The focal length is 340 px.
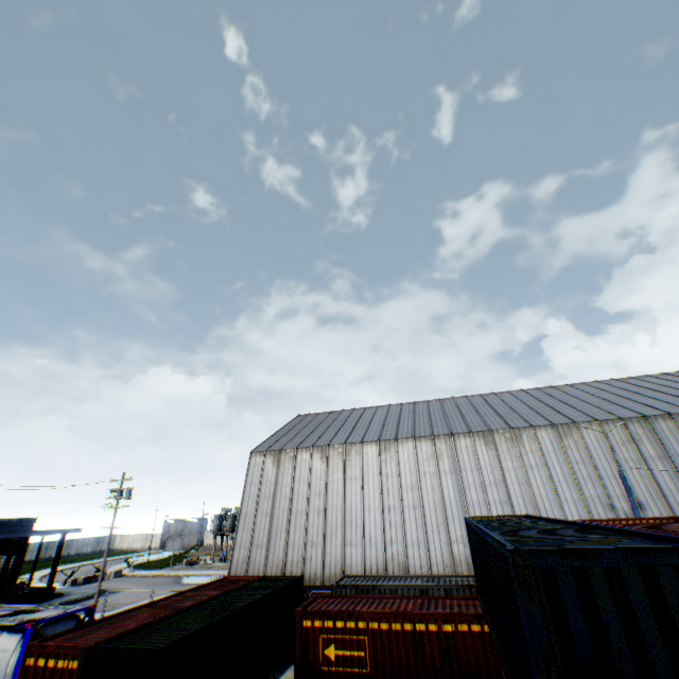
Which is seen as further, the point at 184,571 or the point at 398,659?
the point at 184,571

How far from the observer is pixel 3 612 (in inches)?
613

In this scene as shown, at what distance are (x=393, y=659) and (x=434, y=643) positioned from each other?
1.64 metres

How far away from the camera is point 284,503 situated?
26844 millimetres

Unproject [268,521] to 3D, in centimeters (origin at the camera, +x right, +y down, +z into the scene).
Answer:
(-547, 1411, 2633)

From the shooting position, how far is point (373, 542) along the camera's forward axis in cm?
2350

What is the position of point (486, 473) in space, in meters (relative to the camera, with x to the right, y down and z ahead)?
(10.48, 9.57, 24.22)

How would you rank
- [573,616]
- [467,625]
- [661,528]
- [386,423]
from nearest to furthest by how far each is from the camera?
[573,616], [661,528], [467,625], [386,423]

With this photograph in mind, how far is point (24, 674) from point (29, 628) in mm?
3345

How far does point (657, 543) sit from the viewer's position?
521 cm

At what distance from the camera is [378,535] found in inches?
933

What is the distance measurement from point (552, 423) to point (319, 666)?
70.2 feet

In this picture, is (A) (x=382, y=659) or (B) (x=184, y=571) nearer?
(A) (x=382, y=659)

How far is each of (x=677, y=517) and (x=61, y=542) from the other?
47.5 metres

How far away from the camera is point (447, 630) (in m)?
12.3

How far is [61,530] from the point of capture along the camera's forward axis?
107ft

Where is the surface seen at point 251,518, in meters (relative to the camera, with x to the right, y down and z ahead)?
(-6.92, 14.13, 26.83)

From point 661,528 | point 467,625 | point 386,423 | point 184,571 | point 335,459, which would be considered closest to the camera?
point 661,528

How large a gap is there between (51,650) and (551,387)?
40561 millimetres

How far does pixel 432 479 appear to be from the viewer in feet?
82.0

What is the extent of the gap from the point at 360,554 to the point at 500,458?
12.0m

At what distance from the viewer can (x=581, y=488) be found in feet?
72.7

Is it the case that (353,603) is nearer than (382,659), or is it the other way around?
(382,659)
